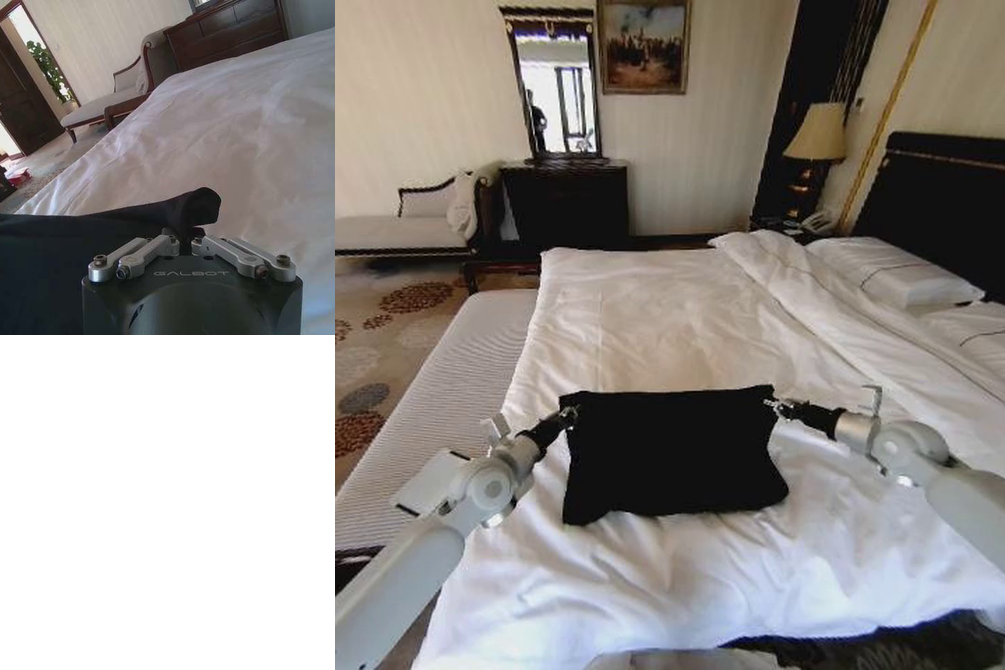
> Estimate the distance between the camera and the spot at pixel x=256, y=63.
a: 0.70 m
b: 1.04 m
b
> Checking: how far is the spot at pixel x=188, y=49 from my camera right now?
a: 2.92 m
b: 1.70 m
a
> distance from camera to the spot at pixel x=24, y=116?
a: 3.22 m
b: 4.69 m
b
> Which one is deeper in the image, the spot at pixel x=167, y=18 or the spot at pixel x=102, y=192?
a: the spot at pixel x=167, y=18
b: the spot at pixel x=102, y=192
a
